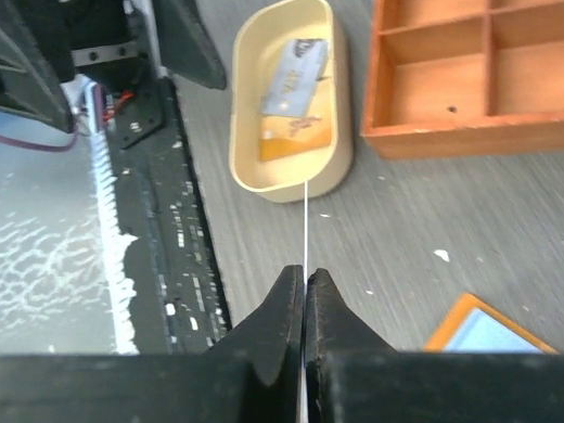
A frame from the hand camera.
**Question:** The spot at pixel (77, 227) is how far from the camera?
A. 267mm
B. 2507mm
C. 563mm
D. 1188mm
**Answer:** C

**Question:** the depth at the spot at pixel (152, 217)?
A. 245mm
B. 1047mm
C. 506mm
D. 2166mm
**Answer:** C

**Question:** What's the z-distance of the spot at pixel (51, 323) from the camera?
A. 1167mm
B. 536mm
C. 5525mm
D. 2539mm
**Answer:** B

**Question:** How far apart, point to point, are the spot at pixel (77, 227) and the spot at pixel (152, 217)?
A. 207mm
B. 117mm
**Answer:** B

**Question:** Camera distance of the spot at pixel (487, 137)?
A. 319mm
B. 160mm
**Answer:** A

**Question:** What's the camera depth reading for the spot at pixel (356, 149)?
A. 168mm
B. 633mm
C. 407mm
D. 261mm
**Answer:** C

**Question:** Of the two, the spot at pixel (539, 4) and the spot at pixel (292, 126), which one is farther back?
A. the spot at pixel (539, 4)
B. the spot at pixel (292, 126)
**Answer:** B

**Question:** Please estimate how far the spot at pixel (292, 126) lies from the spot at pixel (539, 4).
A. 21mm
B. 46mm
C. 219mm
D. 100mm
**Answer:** C

